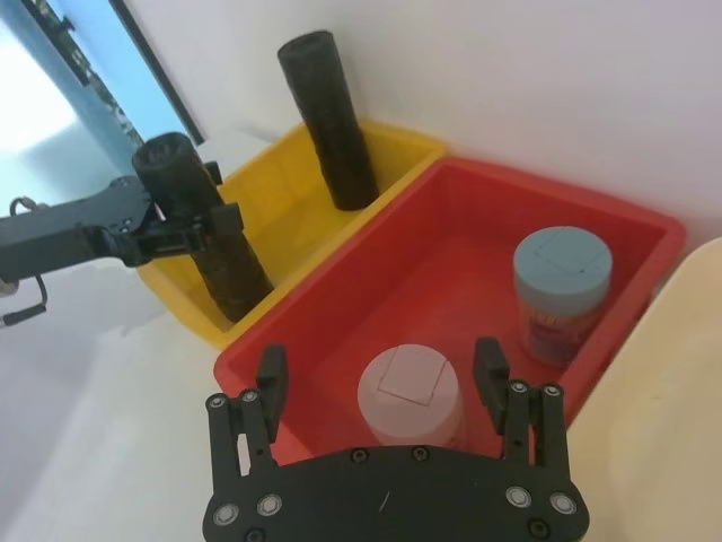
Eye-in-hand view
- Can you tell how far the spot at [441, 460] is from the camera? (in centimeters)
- 11.2 centimeters.
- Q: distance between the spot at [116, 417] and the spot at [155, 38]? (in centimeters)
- 61.8 centimeters.
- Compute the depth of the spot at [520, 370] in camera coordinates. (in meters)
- 0.286 meters.
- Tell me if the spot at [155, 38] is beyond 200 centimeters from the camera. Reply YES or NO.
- NO.
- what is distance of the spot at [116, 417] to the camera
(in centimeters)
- 36.3 centimeters.
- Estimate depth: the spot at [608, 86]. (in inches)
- 9.9 inches.
